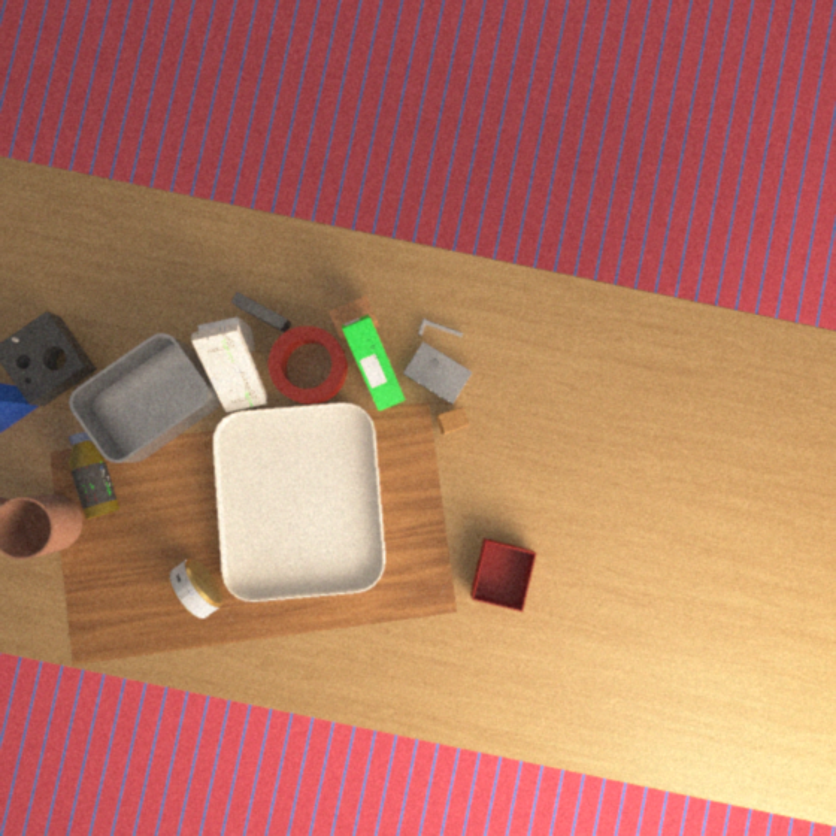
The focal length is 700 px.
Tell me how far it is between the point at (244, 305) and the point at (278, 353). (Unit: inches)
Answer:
3.6
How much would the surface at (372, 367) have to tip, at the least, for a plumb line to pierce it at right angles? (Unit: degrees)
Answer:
22
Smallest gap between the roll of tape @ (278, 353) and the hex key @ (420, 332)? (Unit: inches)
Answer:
4.6
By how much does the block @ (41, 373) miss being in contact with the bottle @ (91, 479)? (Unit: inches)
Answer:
2.8
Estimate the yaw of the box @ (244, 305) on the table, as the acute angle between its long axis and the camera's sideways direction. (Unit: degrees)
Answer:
29
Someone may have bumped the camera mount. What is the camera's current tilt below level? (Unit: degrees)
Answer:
87
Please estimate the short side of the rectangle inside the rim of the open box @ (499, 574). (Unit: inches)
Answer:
2.9
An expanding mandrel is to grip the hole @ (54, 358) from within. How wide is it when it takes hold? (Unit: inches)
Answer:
1.4
